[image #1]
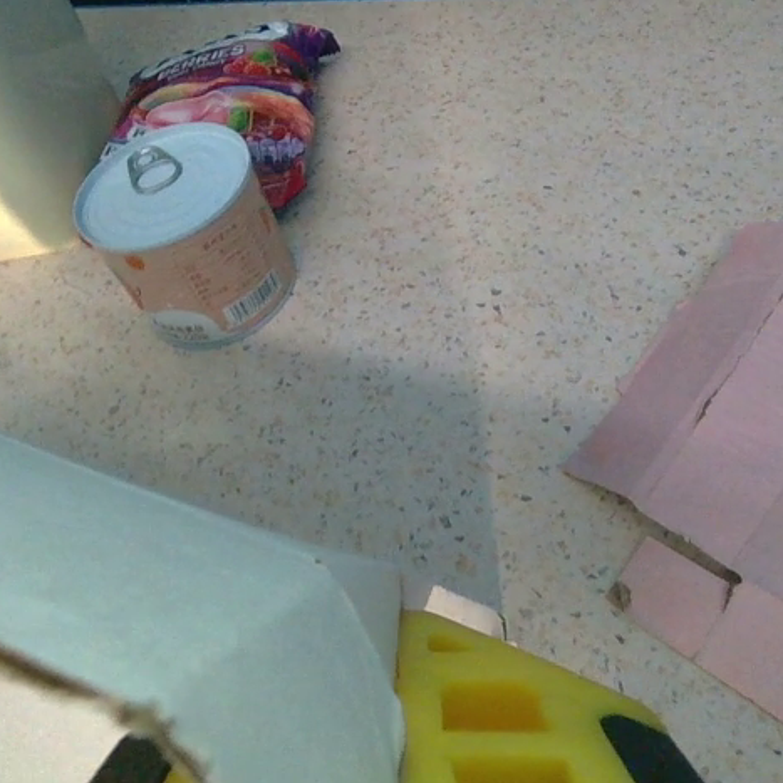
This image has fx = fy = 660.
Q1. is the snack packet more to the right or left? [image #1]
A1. left

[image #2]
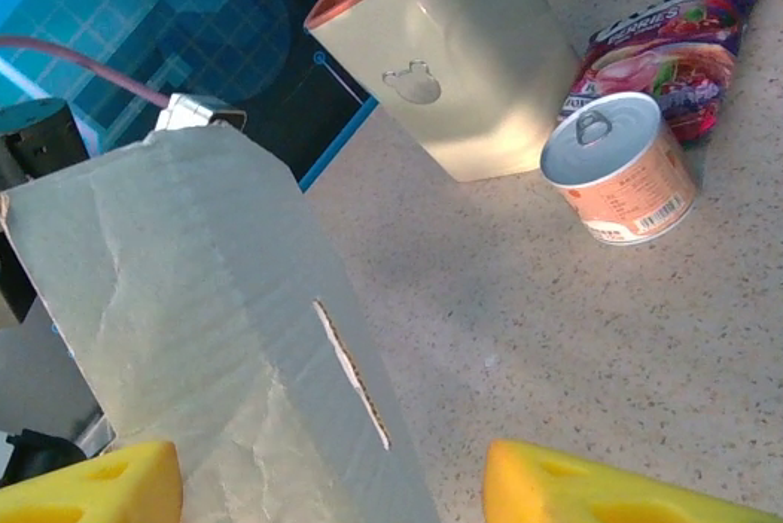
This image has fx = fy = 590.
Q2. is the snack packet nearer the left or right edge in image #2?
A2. right

